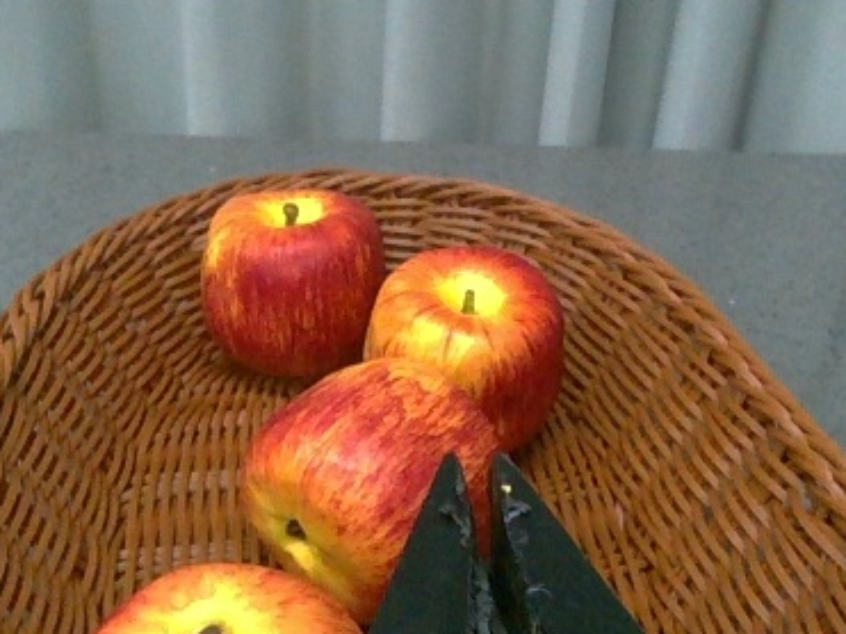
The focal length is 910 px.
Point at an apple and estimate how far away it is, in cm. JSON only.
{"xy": [473, 309], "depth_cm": 29.6}
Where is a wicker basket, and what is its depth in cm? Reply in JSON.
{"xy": [78, 468], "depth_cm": 28.8}
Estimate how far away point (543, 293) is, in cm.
29.9
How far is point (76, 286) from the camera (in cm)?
32.6
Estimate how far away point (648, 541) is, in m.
0.282
